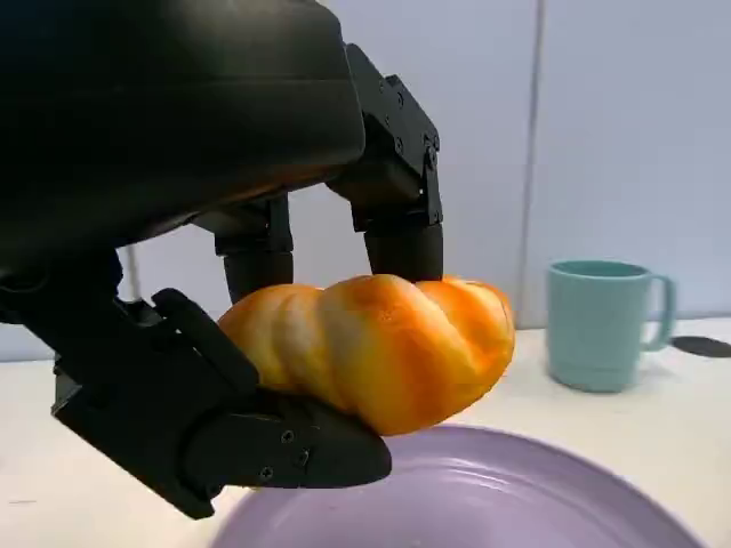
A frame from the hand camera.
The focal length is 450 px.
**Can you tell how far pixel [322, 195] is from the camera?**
Around 42.5 centimetres.

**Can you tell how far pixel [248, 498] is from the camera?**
Around 21.2 centimetres.

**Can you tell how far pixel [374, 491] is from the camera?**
Around 23.1 centimetres.

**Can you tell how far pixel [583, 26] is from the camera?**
Around 40.0 centimetres.

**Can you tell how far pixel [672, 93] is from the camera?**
Around 42.3 centimetres.

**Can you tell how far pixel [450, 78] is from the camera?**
Around 40.5 centimetres.

